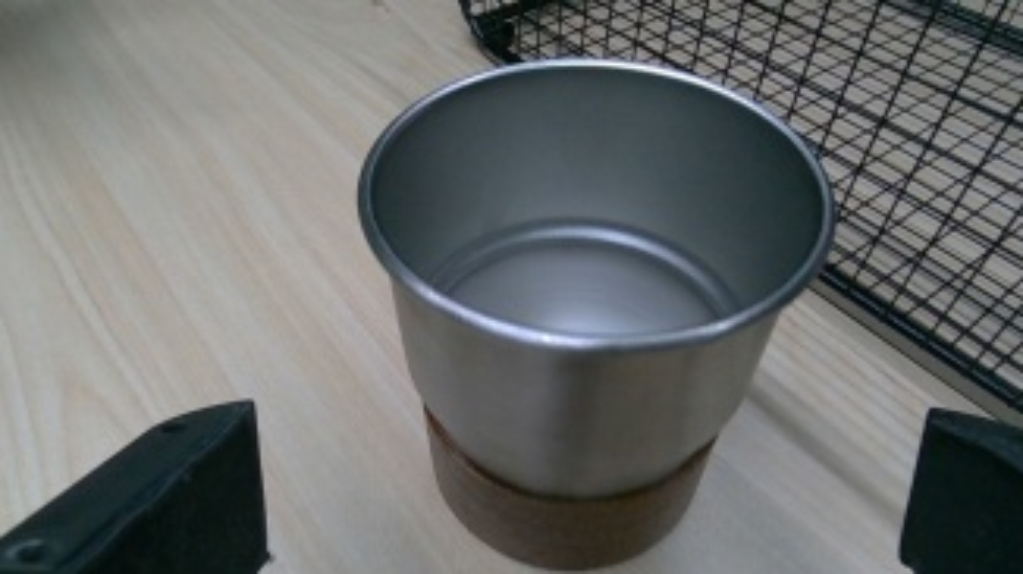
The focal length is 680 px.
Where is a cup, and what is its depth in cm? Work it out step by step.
Position in the image: (594, 202)
Opposite edges: (439, 487), (670, 74)
Apparent span = √((670 − 439)² + (487 − 74)²) = 473 px
Actual span ≈ 10.2 cm
Distance from the camera = focal length × actual span ÷ apparent span = 680 × 10.2 ÷ 473 = 14.7 cm
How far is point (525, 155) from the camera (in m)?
0.149
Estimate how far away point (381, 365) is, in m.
0.197
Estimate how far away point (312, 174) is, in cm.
25.5
